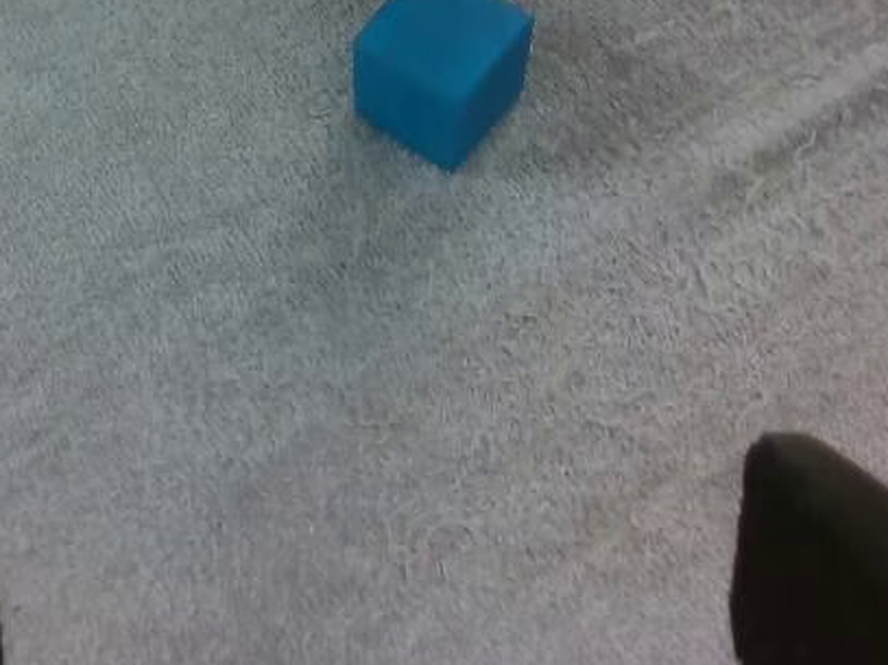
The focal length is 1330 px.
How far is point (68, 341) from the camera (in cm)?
36.0
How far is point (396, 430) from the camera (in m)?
0.34
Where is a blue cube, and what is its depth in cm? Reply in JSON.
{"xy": [444, 51], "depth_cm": 35.2}
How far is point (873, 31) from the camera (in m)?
0.38
